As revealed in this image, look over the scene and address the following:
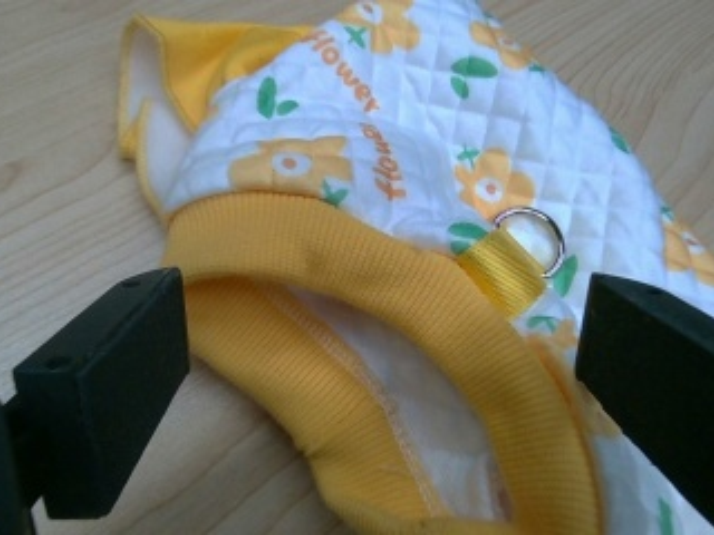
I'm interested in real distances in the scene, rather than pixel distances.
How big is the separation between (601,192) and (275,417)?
12.2 centimetres

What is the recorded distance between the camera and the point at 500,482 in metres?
0.106

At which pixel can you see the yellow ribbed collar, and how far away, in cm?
(364, 335), 12.2 cm

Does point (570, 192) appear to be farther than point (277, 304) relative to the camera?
Yes

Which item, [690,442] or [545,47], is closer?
[690,442]

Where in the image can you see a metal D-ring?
(529, 237)

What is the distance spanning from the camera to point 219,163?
11.7cm

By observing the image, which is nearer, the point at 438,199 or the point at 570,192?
the point at 438,199

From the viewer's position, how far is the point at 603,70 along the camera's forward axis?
22.7 cm

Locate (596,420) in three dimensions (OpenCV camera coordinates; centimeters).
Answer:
(4.2, 2.7, 8.7)

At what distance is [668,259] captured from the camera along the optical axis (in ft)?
0.496

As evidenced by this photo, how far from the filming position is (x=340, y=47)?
14.8 centimetres

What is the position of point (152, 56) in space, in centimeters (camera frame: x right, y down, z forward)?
(-7.2, -7.4, 16.6)

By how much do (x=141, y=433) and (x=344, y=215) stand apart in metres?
0.063

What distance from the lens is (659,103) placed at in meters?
0.224

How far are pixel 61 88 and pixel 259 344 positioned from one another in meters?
0.120

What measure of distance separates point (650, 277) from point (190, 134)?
14.7 cm

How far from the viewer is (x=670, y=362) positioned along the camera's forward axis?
0.073 m

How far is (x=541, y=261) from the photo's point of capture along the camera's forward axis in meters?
0.157
